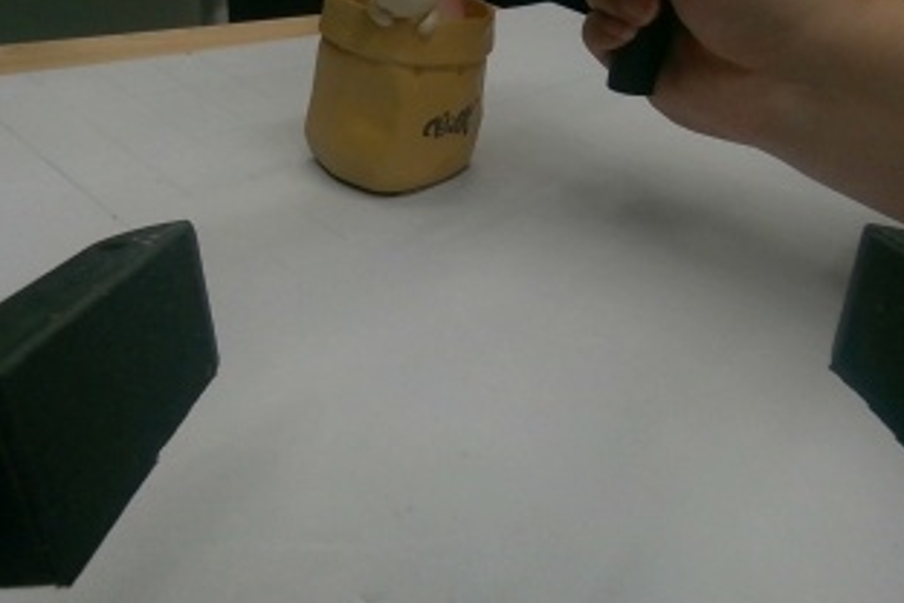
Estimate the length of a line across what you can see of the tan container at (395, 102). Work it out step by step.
Physical span ≈ 7.3 cm
Edges: (384, 193), (406, 21)
Span in the image = √((406 - 384)² + (193 - 21)²) = 173 px
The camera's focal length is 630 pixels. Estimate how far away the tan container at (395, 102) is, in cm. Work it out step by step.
Distance = focal length · physical span / span in the image = 630 · 7.3 / 173 = 26.6 cm
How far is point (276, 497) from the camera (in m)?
0.158
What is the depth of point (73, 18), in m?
1.465
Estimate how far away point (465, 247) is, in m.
0.265
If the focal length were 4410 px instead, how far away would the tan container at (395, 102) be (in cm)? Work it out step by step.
Distance = focal length · physical span / span in the image = 4410 · 7.3 / 173 = 186.1 cm
